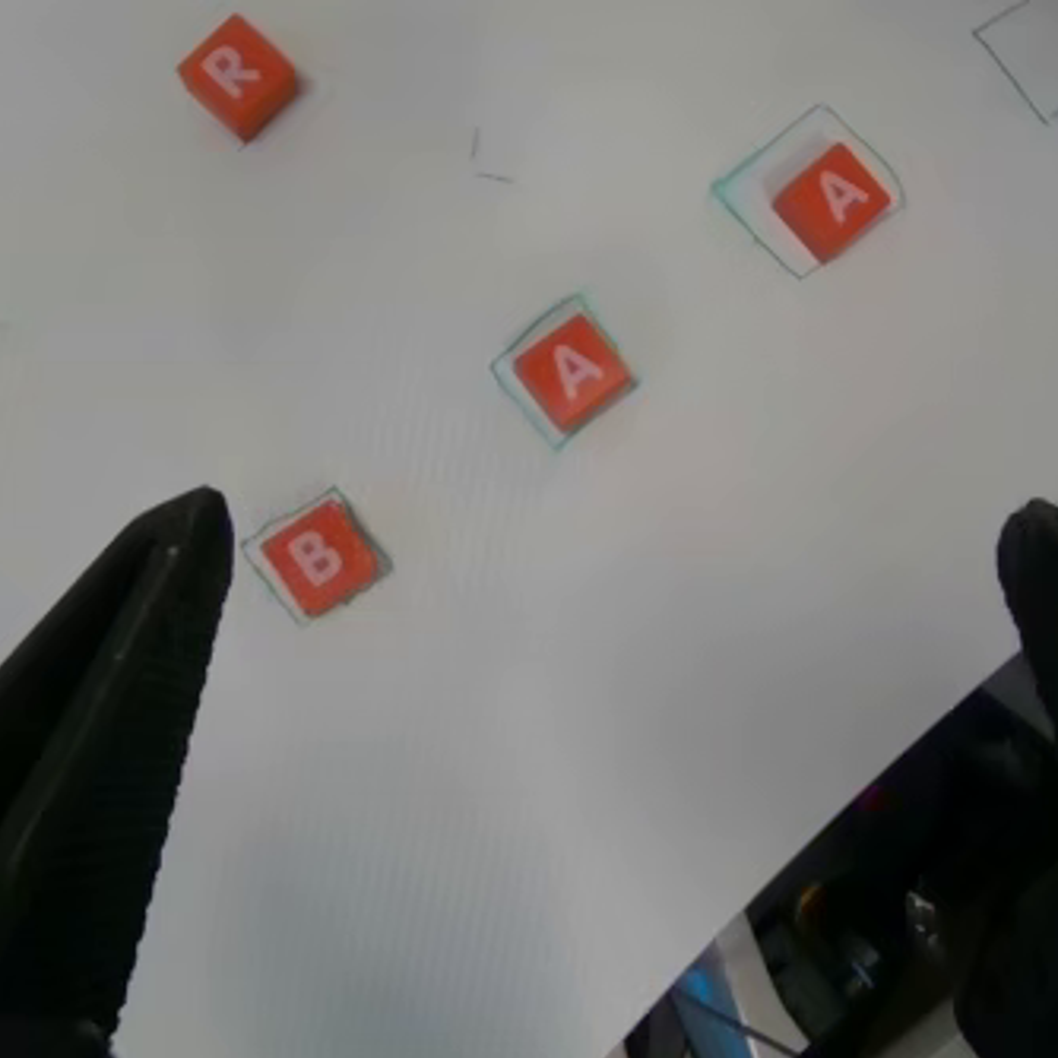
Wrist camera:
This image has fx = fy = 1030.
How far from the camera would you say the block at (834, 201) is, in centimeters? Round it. ~37 cm
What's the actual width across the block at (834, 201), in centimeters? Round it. ~3 cm
